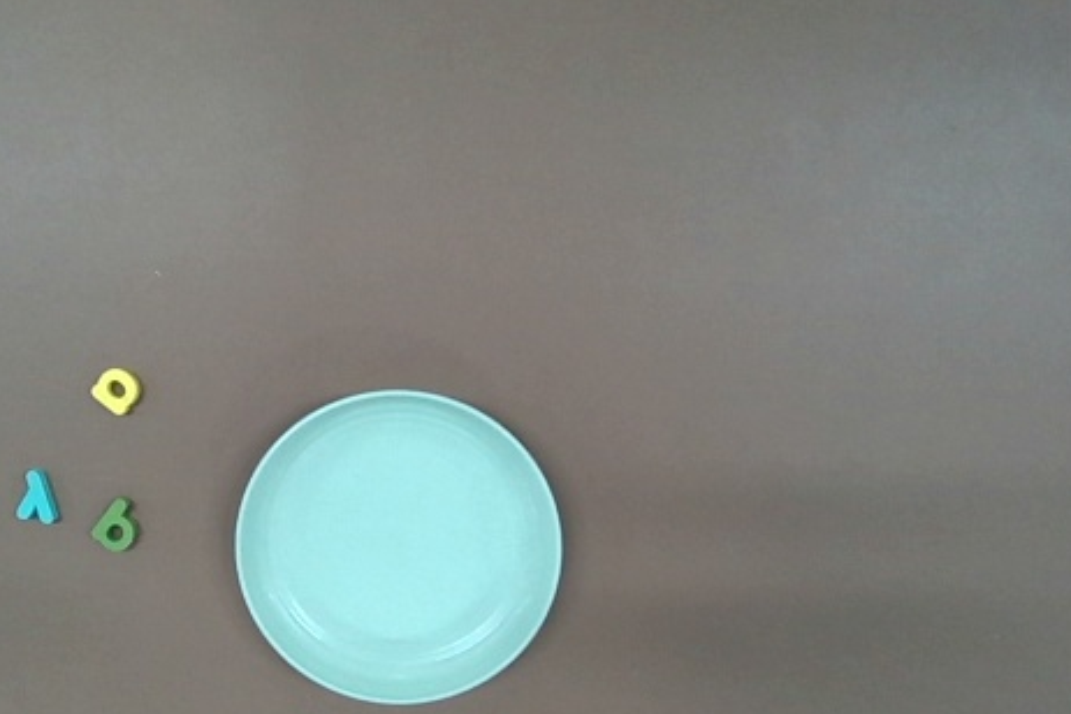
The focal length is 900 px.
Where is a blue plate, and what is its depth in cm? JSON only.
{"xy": [395, 538], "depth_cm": 56.6}
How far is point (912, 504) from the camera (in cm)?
55.6
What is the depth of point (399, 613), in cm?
57.6
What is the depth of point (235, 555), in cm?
57.5
